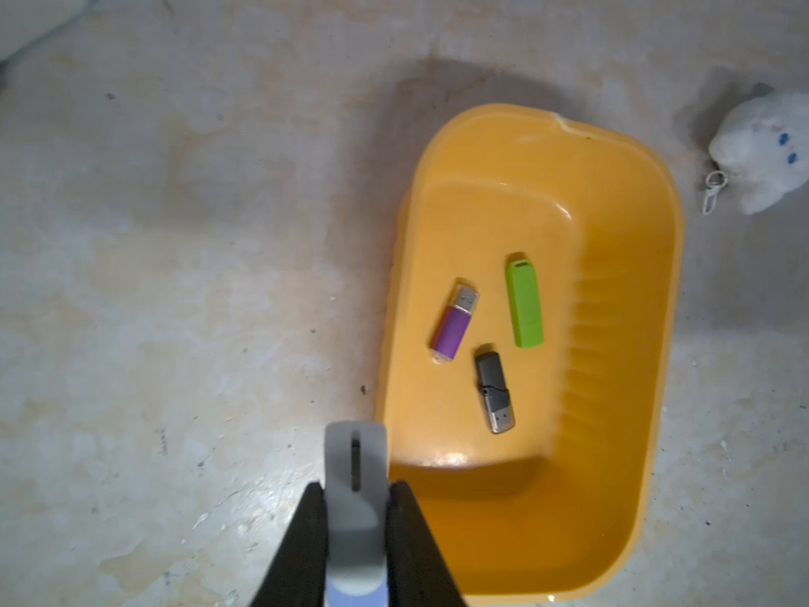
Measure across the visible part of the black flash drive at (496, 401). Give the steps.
True size ≈ 5.6 cm
Edges: (484, 354), (504, 431)
Size in the image = √((504 - 484)² + (431 - 354)²) = 80 px
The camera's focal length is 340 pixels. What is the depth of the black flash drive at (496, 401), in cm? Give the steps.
Depth = focal length × true size / size in the image = 340 × 5.6 / 80 = 23.8 cm
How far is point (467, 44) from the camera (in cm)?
23.6
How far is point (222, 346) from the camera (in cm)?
21.5
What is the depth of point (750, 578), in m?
0.297
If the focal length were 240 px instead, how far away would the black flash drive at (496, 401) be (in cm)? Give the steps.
Depth = focal length × true size / size in the image = 240 × 5.6 / 80 = 16.8 cm
